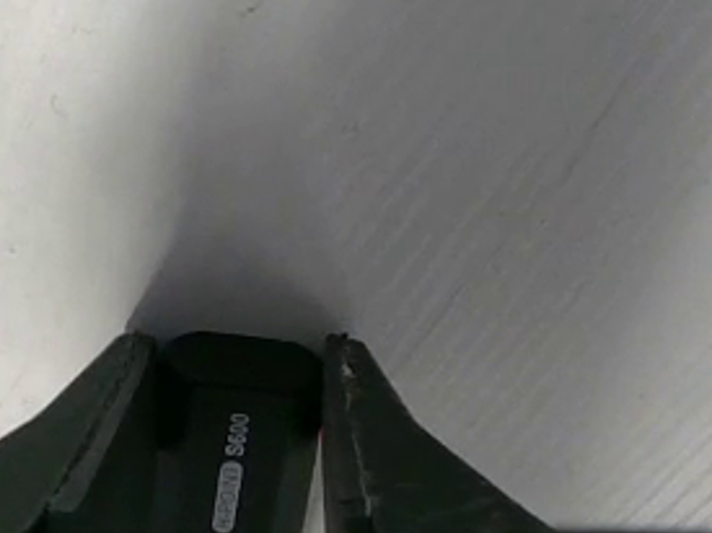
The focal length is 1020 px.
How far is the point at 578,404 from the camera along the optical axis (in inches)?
6.17

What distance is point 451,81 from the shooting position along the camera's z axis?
125mm

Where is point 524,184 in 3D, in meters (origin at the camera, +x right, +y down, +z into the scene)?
(0.022, -0.011, 0.134)

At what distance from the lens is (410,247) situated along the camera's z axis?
139mm

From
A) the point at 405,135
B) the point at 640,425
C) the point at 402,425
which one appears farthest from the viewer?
the point at 640,425

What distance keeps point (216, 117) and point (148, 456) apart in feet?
0.142

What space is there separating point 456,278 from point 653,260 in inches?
1.05

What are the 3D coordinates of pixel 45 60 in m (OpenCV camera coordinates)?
(-0.038, -0.025, 0.120)

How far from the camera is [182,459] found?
14.0 cm

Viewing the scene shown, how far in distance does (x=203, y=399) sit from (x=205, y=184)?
0.029 meters

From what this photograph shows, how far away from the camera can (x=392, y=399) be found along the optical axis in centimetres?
11.7

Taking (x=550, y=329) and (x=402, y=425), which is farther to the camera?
(x=550, y=329)

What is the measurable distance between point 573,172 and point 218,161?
0.046 m

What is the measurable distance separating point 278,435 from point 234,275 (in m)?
0.023

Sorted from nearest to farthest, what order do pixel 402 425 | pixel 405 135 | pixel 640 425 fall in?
1. pixel 402 425
2. pixel 405 135
3. pixel 640 425

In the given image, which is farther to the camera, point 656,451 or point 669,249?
point 656,451

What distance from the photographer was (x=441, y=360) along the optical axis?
0.150 meters

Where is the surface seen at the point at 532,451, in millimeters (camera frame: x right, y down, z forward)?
(27, 29, 162)

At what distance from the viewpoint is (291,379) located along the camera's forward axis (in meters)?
0.141

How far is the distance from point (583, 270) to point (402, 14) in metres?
0.046

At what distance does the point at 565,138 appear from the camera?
0.427ft

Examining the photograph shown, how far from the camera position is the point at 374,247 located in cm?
13.8
